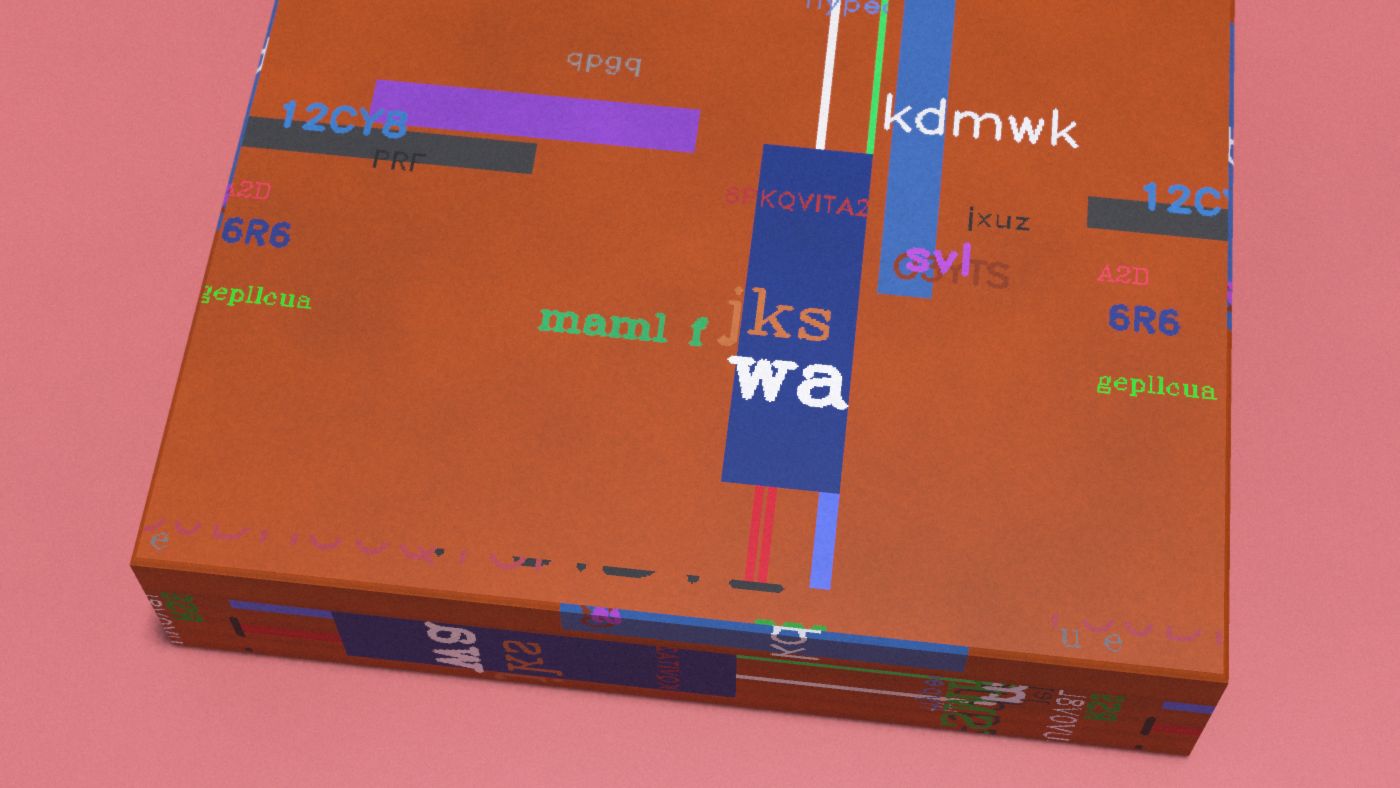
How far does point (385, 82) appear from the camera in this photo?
31.7 cm

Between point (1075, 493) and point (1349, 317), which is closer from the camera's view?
point (1075, 493)

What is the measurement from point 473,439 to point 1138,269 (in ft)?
0.296

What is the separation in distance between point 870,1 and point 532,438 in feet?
0.272

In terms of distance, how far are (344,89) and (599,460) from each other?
0.068m

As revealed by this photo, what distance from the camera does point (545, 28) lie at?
1.055 feet

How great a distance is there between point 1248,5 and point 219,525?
0.590 ft

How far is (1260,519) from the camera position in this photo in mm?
316

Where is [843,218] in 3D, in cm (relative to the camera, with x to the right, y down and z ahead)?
(1.9, -2.3, 30.6)

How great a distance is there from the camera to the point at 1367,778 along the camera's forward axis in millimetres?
298

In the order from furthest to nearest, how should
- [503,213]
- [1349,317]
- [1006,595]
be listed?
1. [1349,317]
2. [503,213]
3. [1006,595]

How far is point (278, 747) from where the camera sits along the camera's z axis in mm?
301

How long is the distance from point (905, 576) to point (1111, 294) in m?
0.049

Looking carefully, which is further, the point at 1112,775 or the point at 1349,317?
the point at 1349,317

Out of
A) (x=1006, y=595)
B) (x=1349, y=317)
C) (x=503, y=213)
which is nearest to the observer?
(x=1006, y=595)

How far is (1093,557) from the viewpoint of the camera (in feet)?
0.927

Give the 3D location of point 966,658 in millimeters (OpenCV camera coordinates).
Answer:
(32, 32, 278)

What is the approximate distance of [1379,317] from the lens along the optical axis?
13.02 inches

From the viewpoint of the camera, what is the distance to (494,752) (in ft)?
0.985

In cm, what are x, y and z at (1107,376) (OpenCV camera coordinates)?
(5.2, -0.2, 29.5)

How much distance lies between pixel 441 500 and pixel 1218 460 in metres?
0.098

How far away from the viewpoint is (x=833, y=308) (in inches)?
11.80
